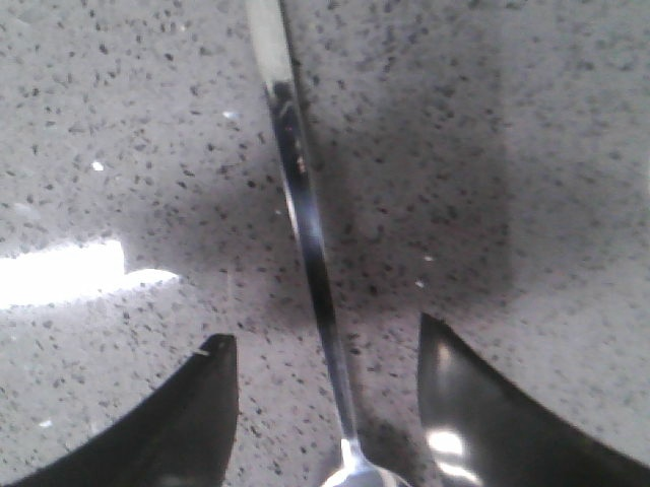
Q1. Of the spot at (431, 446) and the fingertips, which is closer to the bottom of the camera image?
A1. The spot at (431, 446)

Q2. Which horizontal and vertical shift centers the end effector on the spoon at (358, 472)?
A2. Right: 0.9 cm; down: 6.2 cm

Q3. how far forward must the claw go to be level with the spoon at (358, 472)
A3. 3.0 cm

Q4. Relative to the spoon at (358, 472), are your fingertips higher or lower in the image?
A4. Higher

